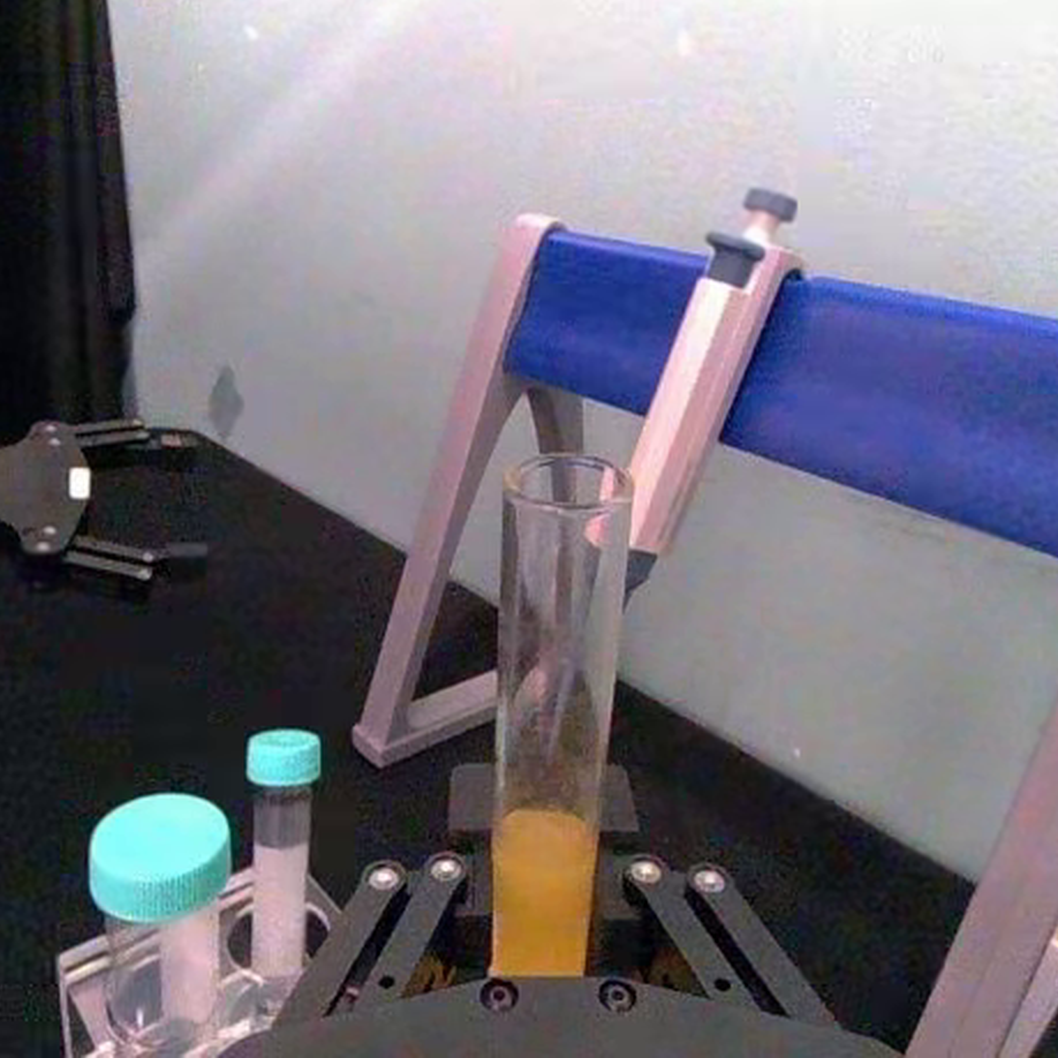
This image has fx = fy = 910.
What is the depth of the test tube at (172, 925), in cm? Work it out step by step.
Physical size ~ 2.7 cm
Opposite edges: (107, 925), (217, 925)
Size in the image = 217 - 107 = 110 px
Distance from the camera = focal length * physical size / size in the image = 910 * 2.7 / 110 = 22.3 cm
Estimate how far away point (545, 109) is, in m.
0.54
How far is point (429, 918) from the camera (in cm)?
12.3
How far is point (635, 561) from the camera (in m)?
0.34
